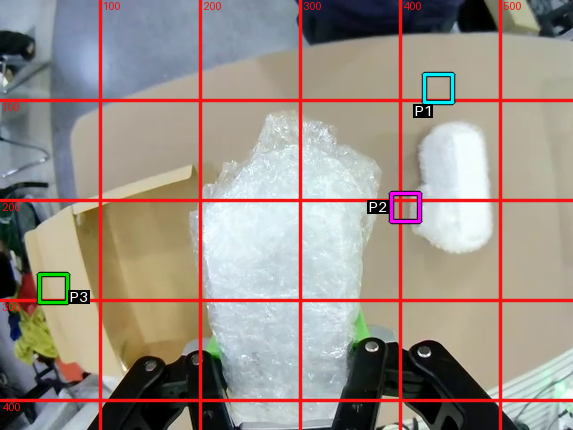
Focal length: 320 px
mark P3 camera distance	41.5 cm
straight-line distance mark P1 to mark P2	18.2 cm
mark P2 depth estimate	42.5 cm
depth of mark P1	40.9 cm
